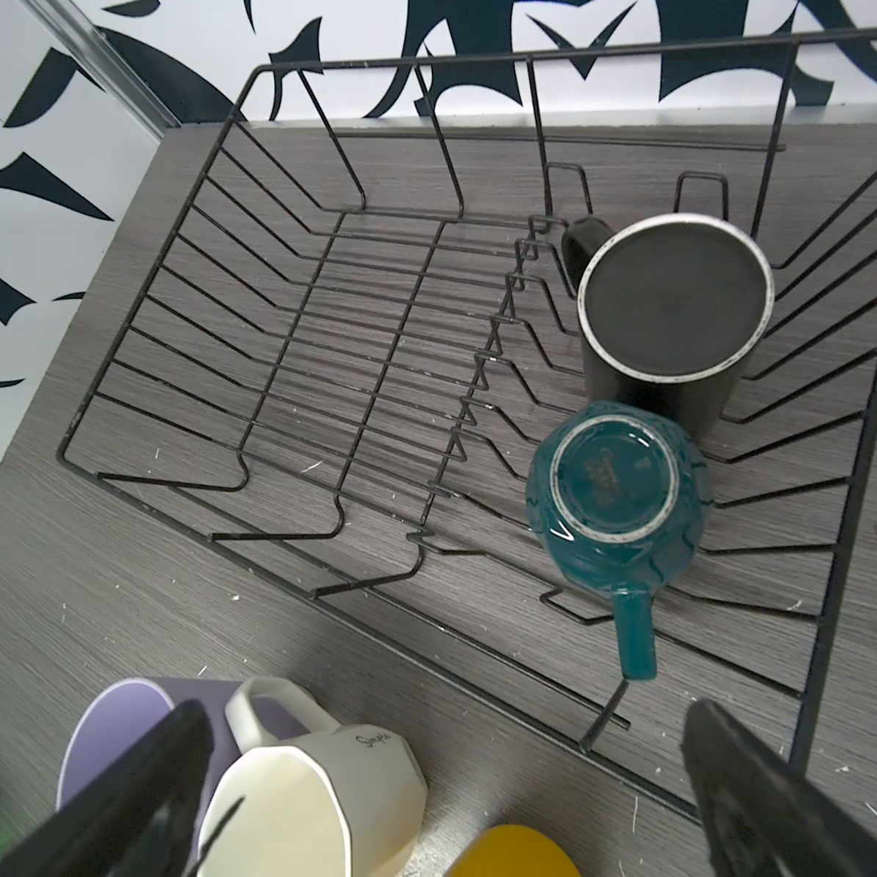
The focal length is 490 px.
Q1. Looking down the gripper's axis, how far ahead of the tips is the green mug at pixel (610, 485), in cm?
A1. 10 cm

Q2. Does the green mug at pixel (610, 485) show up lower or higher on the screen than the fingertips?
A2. higher

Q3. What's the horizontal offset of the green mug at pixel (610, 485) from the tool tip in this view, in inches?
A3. right: 2 in

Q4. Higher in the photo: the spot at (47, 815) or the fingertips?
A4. the fingertips

